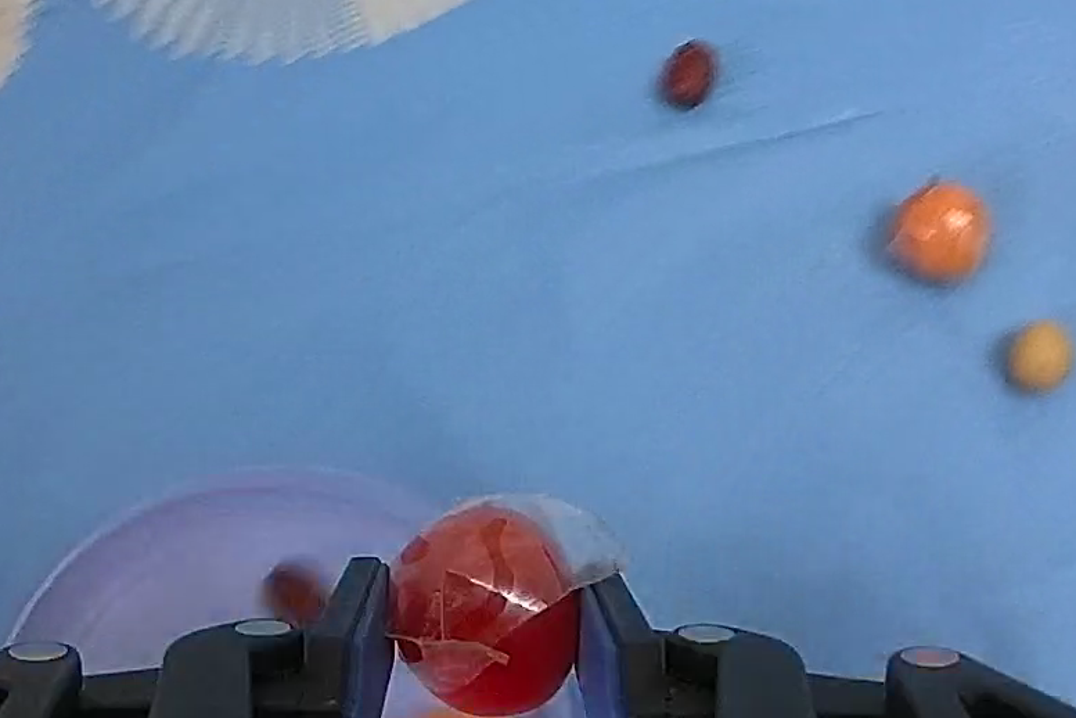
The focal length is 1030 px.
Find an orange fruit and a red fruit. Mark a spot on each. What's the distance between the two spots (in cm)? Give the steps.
Orange fruit: pixel (936, 239), depth ~ 36.9 cm
Red fruit: pixel (483, 620), depth ~ 12.9 cm
Difference in the image plane ~ 18.7 cm
Depth difference = 36.9 - 12.9 = 24.0 cm
Total distance = sqrt(difference in the image plane**2 + depth difference**2) = sqrt(18.7**2 + 24.0**2) = 30.4 cm
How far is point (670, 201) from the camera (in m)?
0.42
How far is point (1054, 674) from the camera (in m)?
0.30
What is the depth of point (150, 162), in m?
0.46
